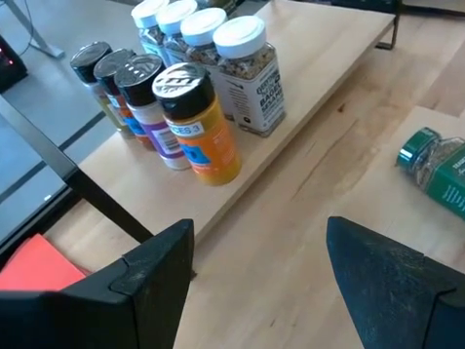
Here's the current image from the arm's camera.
- To hide the round green lid @ (426, 135), which half of the photo should you cover, the left or right?
Options: right | left
- right
- If something were placed exactly halfway between the round green lid @ (426, 135) and the black lid @ (183, 92), would it appear to the right of the round green lid @ (426, 135)?
Options: no | yes
- no
